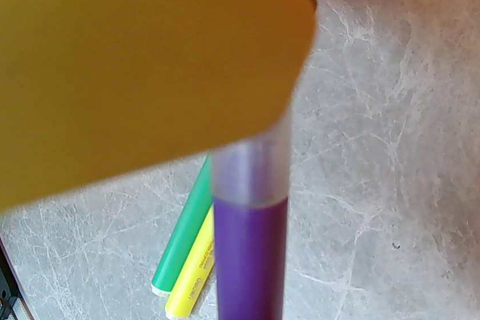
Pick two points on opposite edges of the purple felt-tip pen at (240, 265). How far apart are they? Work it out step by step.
Actual span ≈ 1.3 cm
Opposite edges: (215, 265), (284, 265)
Span in pixels = 284 - 215 = 69 px
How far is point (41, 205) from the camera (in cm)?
29.5
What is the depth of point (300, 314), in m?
0.188
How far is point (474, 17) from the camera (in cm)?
17.2
